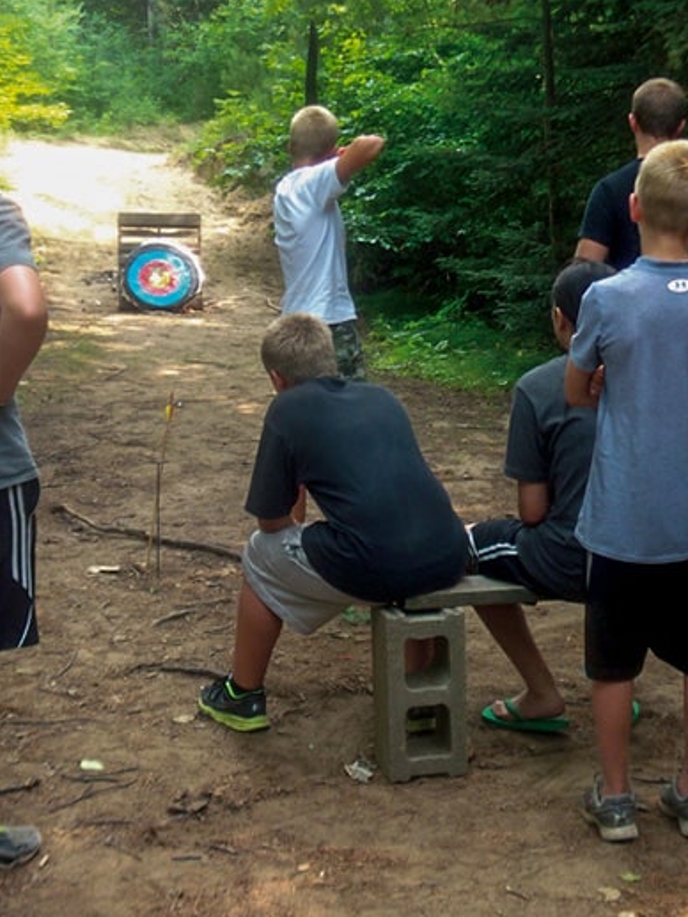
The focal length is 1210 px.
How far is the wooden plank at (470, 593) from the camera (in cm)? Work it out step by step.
Endpoints: (402, 607), (537, 598)
Actual size ≈ 39.7 cm
Apparent size = √((537 - 402)² + (607 - 598)²) = 135 px
Depth = focal length · actual size / apparent size = 1210 · 39.7 / 135 = 355.8 cm
